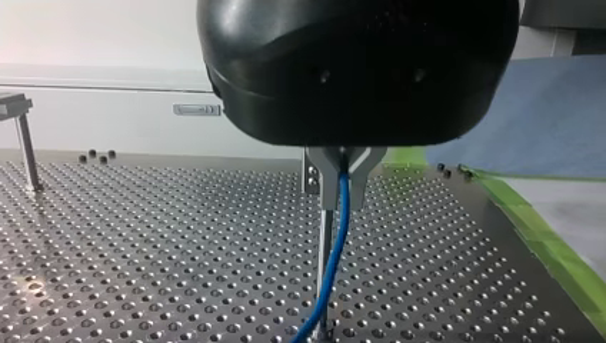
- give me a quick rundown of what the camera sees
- A perforated metal table fills most of the view, with a large black rounded housing hanging in from the top and a blue cable running down in front of a thin metal rod. Small dark pieces sit in clusters near the back edge, and a metal stand is at the far left. Green tape runs along the right side, with a blue-grey sheet behind it.
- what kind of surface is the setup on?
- Metal plate with a grid of holes
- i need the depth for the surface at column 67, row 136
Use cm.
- 112 centimeters
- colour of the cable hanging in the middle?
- Blue
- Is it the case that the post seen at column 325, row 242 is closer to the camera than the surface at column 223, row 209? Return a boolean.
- true
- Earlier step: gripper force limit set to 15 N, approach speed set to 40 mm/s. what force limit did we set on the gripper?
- 15 N
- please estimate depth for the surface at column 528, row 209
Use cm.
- 52 centimeters
